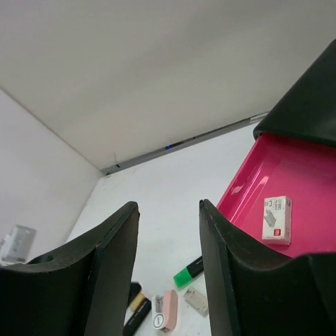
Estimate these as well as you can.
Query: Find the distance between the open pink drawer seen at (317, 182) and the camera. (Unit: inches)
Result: Around 12.6 in
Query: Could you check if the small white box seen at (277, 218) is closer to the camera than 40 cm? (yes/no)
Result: Yes
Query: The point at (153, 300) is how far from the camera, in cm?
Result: Around 48.2 cm
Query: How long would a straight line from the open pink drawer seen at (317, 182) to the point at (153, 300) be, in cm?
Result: Around 33.6 cm
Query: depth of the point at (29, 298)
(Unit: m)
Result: Around 0.048 m
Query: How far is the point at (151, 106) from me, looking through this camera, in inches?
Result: Around 31.1 in
